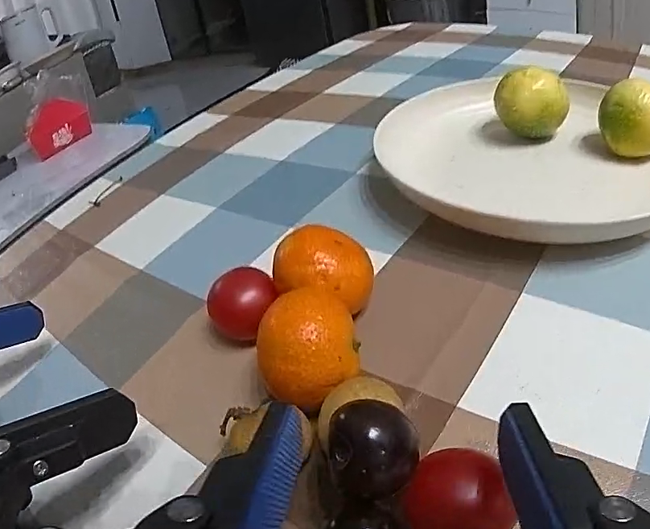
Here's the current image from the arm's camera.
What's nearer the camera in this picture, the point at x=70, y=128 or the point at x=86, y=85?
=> point at x=70, y=128
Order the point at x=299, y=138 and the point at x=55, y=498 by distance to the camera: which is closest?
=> point at x=55, y=498
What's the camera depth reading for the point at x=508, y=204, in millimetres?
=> 244
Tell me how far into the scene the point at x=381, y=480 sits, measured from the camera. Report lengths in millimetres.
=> 115
